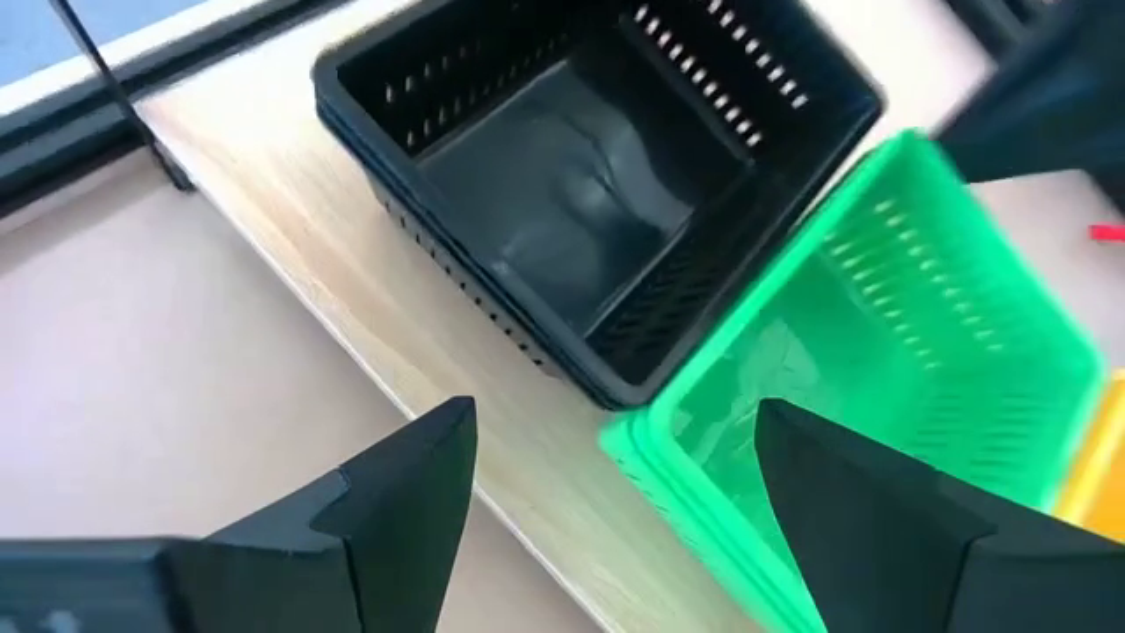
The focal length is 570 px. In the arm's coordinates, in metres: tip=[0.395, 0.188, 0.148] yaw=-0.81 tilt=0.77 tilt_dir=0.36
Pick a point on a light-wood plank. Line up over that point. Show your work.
Light-wood plank: pixel (440, 352)
Going straight down, the gripper lands at: (503, 466)
Gap right in the picture: about -0.024 m
Gap up in the picture: about 0.036 m
Picture right, in the arm's axes = (cos(yaw), sin(yaw)) = (cos(-0.81), sin(-0.81)) = (0.689, -0.724)
Picture up, in the arm's axes = (-sin(yaw), cos(yaw)) = (0.724, 0.689)
Move = gap right * picture right + gap up * picture up = -0.024 * (0.689, -0.724) + 0.036 * (0.724, 0.689) = (0.010, 0.042) m
Target = tip + move = (0.395, 0.188) + (0.010, 0.042) = (0.405, 0.230) m
Length of the move = sqrt(0.010^2 + 0.042^2) = 0.043 m
Lined up before moving (within 0.02 m)? 0.043 >= 0.02, so no
